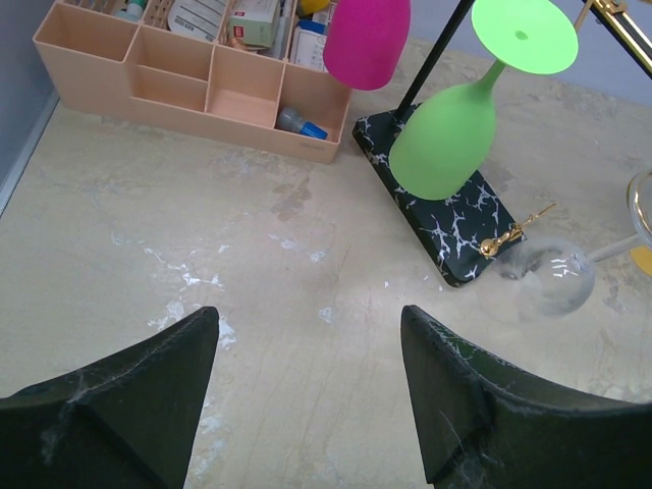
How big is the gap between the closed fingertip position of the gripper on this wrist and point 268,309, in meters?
0.28

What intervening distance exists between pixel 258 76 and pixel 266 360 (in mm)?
330

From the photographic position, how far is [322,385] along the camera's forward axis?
1.320 ft

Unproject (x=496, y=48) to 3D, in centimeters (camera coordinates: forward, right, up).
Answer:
(24.3, 10.3, 12.4)

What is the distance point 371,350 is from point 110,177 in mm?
346

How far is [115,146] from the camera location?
454 mm

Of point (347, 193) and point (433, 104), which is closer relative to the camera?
point (433, 104)

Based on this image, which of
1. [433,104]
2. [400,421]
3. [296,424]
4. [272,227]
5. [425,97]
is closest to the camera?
[433,104]

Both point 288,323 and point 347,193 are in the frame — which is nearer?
point 288,323

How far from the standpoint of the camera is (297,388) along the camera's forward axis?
0.40m

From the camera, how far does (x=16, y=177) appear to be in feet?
1.35

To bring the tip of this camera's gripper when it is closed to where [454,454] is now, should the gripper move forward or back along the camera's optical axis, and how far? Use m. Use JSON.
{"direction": "back", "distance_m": 0.060}

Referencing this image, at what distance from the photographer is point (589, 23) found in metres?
0.67

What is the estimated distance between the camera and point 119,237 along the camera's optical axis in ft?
1.35

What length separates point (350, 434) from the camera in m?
0.39

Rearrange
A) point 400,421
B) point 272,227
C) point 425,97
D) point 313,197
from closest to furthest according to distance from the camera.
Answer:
point 400,421 → point 272,227 → point 313,197 → point 425,97

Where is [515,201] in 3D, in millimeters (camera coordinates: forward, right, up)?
(586, 275, 70)

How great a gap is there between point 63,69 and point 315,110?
280 millimetres

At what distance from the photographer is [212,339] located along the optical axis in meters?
0.14

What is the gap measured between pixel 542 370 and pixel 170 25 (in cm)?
64.4

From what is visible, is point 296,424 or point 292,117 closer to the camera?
point 296,424

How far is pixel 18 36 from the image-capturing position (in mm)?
430

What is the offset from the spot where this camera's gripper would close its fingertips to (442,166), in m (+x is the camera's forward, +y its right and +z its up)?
(0.202, 0.107, 0.097)

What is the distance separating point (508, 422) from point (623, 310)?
2.043ft

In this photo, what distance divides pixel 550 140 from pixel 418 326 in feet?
2.24

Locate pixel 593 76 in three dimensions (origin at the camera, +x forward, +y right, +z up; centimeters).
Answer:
(75.5, 50.6, 33.0)

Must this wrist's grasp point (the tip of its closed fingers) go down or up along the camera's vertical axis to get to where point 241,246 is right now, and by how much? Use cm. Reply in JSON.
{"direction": "up", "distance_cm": 2.7}
